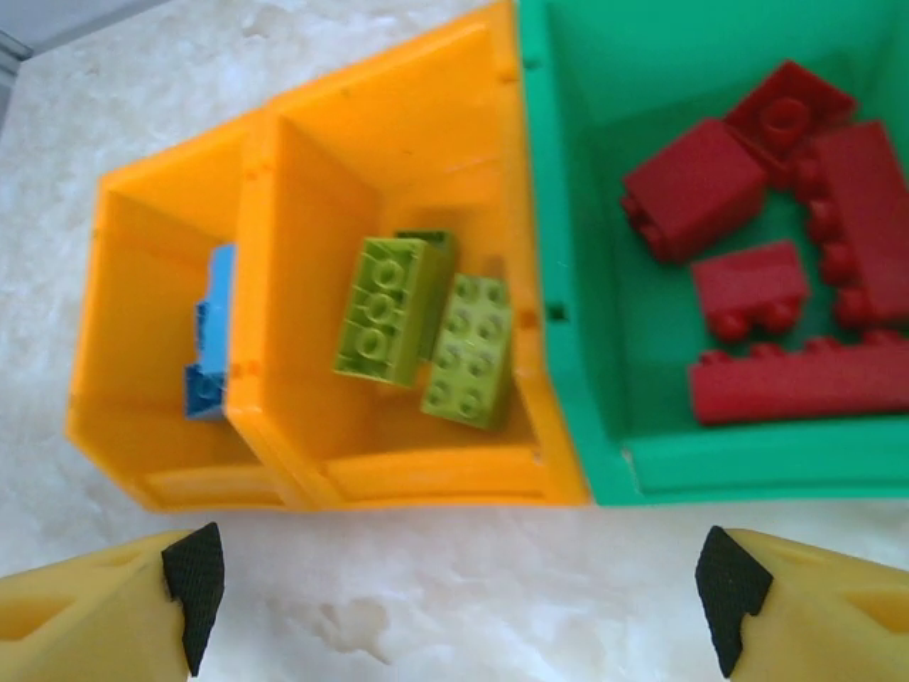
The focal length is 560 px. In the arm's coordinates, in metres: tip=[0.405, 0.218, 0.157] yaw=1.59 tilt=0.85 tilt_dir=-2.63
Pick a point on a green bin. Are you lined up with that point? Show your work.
Green bin: pixel (568, 327)
Where the gripper would land if lowered vertically: (632, 526)
Error right in the picture ≈ 0.003 m
Error up in the picture ≈ 0.057 m
Picture right, in the arm's axes = (cos(yaw), sin(yaw)) = (cos(1.59), sin(1.59)) = (-0.019, 1.000)
Picture up, in the arm's axes = (-sin(yaw), cos(yaw)) = (-1.000, -0.019)
Move = error right × picture right + error up × picture up = 0.003 × (-0.019, 1.000) + 0.057 × (-1.000, -0.019) = (-0.057, 0.002) m
Target = tip + move = (0.405, 0.218) + (-0.057, 0.002) = (0.348, 0.220) m
Distance to move = √((-0.057)² + 0.002²) = 0.057 m
Lined up (within 0.02 m)? 0.057 ≥ 0.02, so no
